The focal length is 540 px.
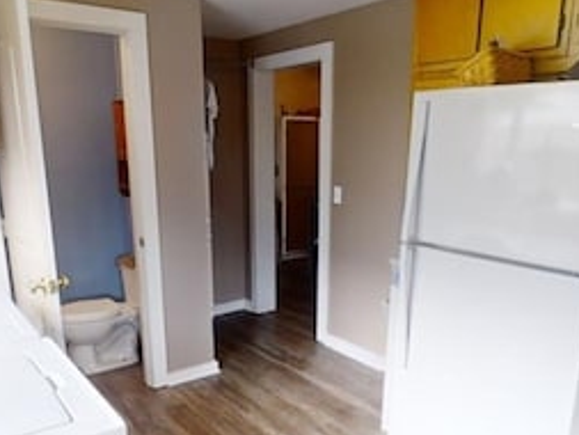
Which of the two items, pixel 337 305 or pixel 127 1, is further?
pixel 337 305

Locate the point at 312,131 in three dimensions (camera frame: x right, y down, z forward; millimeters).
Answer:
(245, -918, 6239)

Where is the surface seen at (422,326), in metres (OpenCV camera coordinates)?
(0.51, 0.43, 2.07)

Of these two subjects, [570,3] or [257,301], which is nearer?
[570,3]

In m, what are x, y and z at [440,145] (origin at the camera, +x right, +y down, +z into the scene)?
(0.53, -0.24, 1.98)

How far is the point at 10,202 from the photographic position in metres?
2.32

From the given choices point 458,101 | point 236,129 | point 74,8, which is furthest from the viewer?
point 236,129

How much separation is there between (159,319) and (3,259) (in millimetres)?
927

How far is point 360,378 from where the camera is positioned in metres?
3.35

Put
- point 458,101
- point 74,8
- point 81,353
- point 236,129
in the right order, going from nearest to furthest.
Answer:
1. point 458,101
2. point 74,8
3. point 81,353
4. point 236,129

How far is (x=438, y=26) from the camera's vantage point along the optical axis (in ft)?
8.50

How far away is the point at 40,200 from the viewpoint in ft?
6.40

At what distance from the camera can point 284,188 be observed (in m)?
6.06

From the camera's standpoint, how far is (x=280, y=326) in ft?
14.0

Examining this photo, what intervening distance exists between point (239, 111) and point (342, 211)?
136cm

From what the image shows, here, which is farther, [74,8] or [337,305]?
[337,305]

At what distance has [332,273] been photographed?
377 cm

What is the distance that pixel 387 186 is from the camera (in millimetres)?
3308

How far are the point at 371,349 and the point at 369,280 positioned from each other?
1.51ft

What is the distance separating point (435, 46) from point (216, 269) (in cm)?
260

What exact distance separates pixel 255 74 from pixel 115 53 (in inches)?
40.5

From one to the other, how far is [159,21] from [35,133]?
4.32ft

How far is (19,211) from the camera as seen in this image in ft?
7.22
